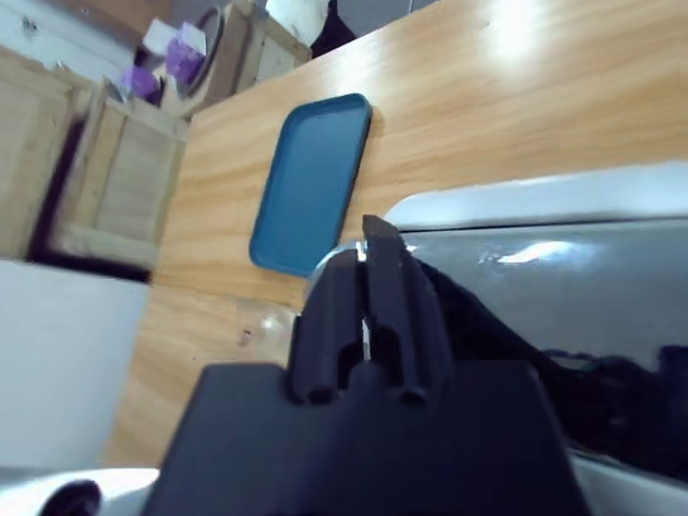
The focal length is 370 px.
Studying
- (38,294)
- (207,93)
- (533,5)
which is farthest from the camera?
(207,93)

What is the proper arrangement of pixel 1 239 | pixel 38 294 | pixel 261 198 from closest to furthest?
pixel 261 198
pixel 38 294
pixel 1 239

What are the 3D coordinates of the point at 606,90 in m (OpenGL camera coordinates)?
(0.192, 0.123, -0.268)

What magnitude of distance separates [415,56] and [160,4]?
3.802 metres

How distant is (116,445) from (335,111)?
65.3cm

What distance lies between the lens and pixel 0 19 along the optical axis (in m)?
2.675

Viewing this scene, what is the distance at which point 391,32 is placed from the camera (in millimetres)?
426

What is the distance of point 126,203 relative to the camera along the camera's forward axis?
34.54 inches

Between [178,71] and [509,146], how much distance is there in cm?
106.1

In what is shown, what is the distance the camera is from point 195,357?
0.549 meters

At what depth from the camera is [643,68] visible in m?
0.254

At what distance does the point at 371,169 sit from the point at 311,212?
0.298 feet

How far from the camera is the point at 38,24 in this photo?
9.299 ft

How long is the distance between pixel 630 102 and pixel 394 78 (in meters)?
0.228

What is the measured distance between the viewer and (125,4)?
3128 millimetres

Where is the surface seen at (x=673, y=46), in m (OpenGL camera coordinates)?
(0.225, 0.146, -0.244)

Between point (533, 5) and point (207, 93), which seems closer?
point (533, 5)

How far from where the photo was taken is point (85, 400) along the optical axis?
713mm

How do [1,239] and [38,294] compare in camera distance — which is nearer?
[38,294]

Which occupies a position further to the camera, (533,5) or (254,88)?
(254,88)

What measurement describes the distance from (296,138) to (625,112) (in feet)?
1.181

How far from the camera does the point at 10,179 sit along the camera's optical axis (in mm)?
823

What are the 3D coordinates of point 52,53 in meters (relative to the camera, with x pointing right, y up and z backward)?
(-2.154, 1.511, -2.915)
